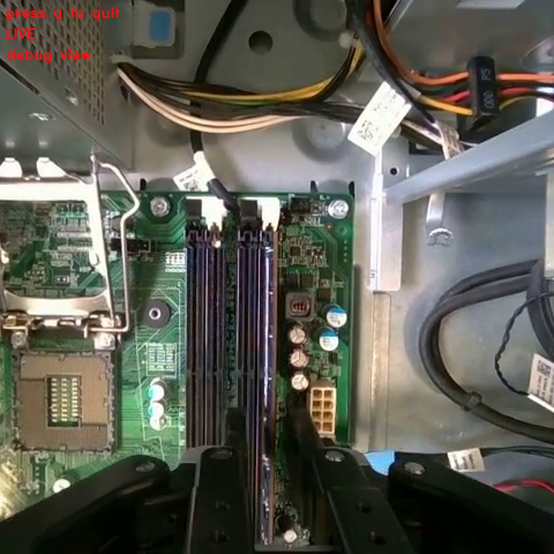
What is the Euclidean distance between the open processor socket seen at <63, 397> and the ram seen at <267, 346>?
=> 88 millimetres
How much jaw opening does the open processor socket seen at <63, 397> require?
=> 39 millimetres
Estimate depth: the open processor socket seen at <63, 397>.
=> 188 millimetres
